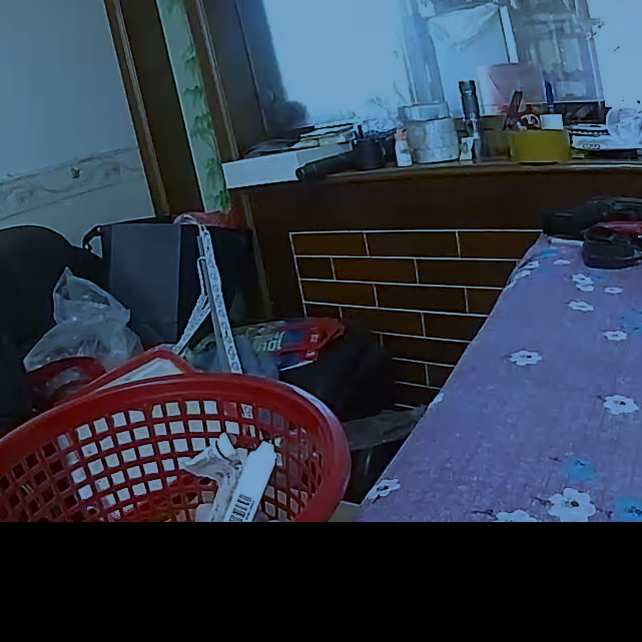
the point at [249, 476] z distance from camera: 12.2 inches
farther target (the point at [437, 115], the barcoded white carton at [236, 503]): the point at [437, 115]
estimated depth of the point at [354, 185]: 47.4 inches
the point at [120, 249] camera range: 47.1 inches
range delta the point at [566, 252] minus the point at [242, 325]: -24.7 inches
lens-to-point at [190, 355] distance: 40.6 inches
